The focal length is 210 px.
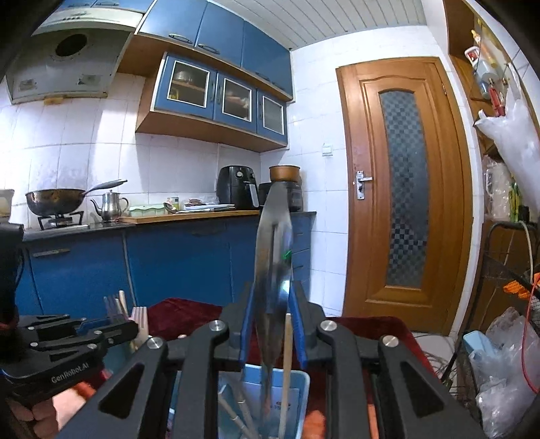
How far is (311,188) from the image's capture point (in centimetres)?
148.9

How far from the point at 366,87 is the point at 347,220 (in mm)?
959

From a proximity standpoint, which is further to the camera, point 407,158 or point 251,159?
point 251,159

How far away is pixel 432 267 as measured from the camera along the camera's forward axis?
96.7cm

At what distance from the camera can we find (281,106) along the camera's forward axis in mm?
1452

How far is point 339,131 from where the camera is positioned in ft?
4.19

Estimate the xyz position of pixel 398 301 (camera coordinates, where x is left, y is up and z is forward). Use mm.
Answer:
(-827, -431, 1103)

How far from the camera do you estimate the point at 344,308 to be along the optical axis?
53.09 inches

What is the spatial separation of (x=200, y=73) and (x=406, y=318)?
6.486 ft

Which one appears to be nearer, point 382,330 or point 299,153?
point 382,330

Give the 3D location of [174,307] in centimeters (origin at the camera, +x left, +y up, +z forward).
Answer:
(22.5, -17.1, 42.6)

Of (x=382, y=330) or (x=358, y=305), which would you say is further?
(x=358, y=305)

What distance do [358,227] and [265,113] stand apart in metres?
1.02

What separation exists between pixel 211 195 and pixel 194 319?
1.13 m

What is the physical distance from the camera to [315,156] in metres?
1.43

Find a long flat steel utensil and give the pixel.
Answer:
(273, 243)

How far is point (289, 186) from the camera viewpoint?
1360mm

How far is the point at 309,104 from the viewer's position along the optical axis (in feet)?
4.53

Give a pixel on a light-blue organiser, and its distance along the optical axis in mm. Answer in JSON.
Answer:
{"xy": [297, 385], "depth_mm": 127}
